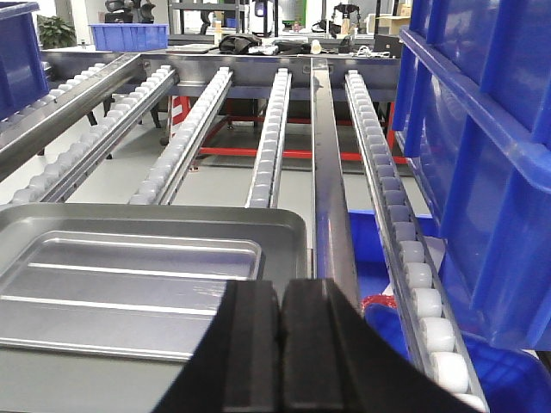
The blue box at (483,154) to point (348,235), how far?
about 153 mm

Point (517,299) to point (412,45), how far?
about 357 mm

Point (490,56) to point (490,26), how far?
about 43 mm

